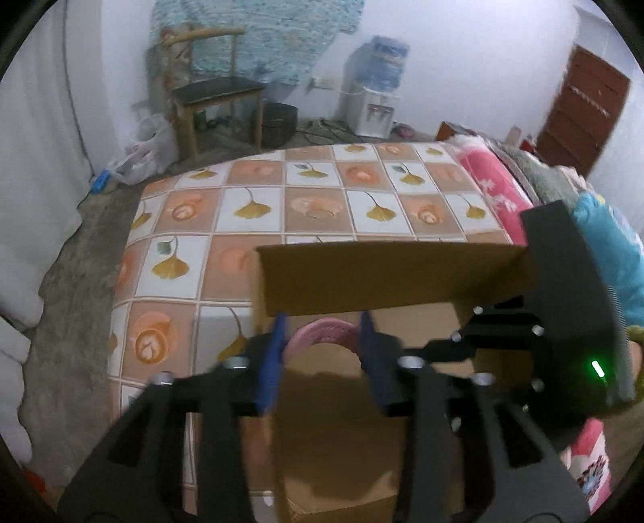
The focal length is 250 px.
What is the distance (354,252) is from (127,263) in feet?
0.960

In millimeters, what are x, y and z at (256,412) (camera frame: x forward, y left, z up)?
(63, 21, -48)

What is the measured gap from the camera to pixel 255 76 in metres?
1.175

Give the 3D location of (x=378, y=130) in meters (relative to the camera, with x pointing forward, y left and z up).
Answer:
(1.531, -0.379, 0.876)

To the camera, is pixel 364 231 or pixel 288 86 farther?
pixel 288 86

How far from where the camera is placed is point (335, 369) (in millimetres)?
216

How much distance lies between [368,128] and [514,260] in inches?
61.19

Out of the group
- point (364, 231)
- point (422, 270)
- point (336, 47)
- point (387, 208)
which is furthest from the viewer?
point (336, 47)

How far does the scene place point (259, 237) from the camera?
0.990ft

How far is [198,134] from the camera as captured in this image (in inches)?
50.76

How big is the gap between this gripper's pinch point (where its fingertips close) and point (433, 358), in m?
0.092

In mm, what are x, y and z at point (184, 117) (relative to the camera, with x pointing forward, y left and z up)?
(741, 541, 540)

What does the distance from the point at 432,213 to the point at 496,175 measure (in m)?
0.283

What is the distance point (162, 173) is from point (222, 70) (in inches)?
30.74

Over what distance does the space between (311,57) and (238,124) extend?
64.5cm

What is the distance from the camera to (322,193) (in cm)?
37.3

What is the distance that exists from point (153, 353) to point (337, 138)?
5.119 feet

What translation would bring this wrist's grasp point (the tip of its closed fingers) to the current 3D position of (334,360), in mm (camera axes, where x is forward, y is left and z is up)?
(91, -10, -65)

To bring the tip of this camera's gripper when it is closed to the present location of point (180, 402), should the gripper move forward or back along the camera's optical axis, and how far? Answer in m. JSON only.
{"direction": "back", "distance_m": 0.070}

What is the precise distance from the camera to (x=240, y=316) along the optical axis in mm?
237

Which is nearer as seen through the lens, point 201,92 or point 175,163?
point 201,92

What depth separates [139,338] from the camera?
196 millimetres

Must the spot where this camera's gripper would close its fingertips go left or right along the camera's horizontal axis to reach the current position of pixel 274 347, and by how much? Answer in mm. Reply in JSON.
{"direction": "left", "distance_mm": 19}

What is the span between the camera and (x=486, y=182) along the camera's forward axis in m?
0.481

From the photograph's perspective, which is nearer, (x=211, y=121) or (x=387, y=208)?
(x=387, y=208)

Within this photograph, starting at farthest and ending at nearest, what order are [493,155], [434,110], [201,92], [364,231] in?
[434,110]
[201,92]
[493,155]
[364,231]

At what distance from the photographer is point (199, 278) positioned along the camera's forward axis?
0.830ft
